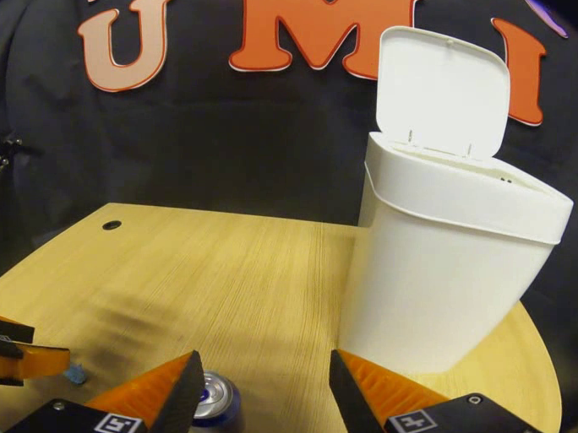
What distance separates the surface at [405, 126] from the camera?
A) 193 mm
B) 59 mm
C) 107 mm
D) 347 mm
D
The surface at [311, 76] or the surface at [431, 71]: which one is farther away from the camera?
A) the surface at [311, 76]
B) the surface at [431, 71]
A
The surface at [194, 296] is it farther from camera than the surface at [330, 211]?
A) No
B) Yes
A
